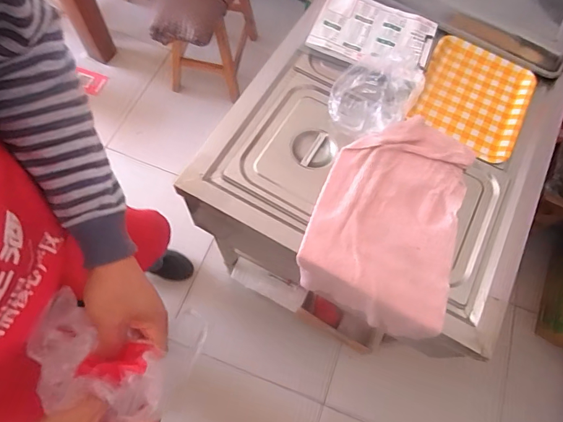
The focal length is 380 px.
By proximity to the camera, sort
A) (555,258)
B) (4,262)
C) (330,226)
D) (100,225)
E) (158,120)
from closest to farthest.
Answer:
(4,262)
(100,225)
(330,226)
(555,258)
(158,120)

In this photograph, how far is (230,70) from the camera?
1.63 m

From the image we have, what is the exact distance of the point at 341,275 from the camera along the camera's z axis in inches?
27.39

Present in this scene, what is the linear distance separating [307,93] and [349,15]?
0.28m

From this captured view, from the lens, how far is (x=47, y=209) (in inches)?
16.08

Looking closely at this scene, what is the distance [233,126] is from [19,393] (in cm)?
58.3

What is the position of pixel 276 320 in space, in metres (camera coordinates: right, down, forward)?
(-0.017, 0.410, 1.410)

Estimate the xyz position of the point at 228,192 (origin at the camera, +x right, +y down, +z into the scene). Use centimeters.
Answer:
(-10.5, -3.6, 75.2)

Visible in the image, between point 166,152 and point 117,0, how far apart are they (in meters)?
0.86

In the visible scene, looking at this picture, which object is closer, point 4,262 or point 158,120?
point 4,262

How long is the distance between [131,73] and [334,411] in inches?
67.94

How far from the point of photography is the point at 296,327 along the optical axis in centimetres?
139.5

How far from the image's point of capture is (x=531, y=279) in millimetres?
1516

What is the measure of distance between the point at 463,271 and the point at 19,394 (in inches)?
28.35

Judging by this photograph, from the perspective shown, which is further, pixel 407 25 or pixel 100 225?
pixel 407 25

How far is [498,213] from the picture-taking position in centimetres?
78.8

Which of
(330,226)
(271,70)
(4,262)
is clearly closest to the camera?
(4,262)

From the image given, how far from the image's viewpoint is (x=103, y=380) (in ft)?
1.17

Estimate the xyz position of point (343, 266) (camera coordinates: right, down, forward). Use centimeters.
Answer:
(11.4, 10.2, 69.8)

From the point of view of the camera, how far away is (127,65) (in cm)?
183.6

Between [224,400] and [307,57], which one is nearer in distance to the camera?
[307,57]

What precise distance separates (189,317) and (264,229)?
2.778ft

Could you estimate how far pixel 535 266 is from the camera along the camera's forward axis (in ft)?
4.95
